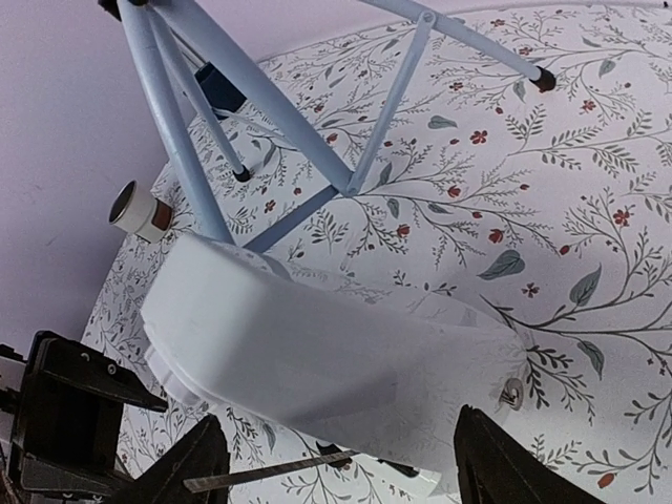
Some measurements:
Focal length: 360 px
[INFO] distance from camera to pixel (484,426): 8.0 cm.
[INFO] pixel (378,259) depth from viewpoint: 29.1 cm.
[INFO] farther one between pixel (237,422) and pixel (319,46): Pixel (319,46).
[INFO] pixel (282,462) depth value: 25.1 cm.
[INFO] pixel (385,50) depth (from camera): 42.8 cm.
